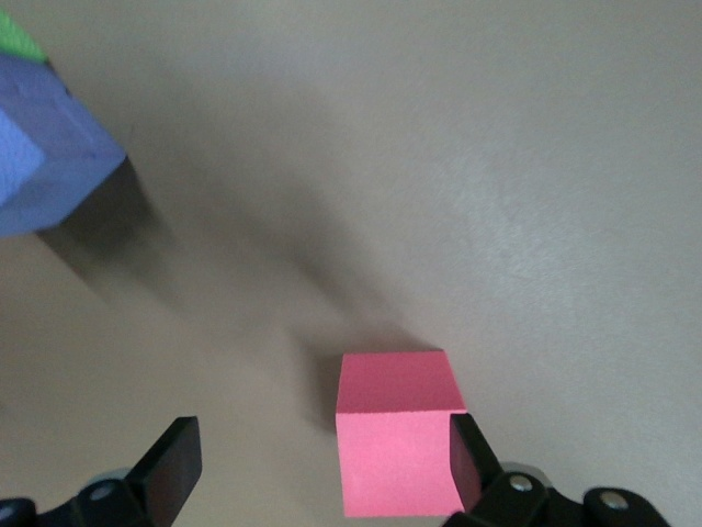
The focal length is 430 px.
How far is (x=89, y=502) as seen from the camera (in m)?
0.099

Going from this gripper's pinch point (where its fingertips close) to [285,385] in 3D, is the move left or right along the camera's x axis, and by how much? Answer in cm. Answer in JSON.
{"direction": "left", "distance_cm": 3.0}

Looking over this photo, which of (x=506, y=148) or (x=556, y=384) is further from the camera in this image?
(x=556, y=384)

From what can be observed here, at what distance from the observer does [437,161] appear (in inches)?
8.69

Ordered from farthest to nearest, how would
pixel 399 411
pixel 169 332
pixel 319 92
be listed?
pixel 169 332 > pixel 319 92 > pixel 399 411

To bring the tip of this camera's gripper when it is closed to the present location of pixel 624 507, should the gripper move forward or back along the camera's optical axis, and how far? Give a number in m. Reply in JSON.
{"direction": "back", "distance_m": 0.072}

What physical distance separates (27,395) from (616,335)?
0.354 m

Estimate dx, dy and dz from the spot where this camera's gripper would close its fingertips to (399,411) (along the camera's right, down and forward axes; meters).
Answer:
(0.032, 0.007, 0.029)

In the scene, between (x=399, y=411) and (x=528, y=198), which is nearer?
(x=399, y=411)

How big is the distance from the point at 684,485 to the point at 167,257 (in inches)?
13.58

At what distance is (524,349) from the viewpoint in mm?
245

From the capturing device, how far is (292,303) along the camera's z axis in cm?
24.1

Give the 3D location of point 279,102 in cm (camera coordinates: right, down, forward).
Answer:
(-3.8, -8.3, 21.5)

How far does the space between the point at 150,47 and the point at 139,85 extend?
0.062 ft

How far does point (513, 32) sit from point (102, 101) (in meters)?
0.210

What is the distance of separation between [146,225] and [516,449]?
0.256 m

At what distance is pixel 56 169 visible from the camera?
0.178 meters

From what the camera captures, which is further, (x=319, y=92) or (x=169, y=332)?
(x=169, y=332)

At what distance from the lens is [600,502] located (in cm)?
9.5

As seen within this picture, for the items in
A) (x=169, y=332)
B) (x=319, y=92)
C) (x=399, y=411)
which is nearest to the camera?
(x=399, y=411)

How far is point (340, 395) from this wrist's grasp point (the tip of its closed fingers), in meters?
0.043

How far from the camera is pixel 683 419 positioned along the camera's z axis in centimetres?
25.5

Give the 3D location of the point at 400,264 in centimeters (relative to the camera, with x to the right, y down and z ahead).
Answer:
(2.6, -0.1, 23.4)

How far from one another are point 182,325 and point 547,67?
239 millimetres

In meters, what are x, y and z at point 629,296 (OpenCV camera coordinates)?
(0.155, 0.018, 0.237)

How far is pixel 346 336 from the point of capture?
0.245 m

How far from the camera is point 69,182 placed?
0.197 metres
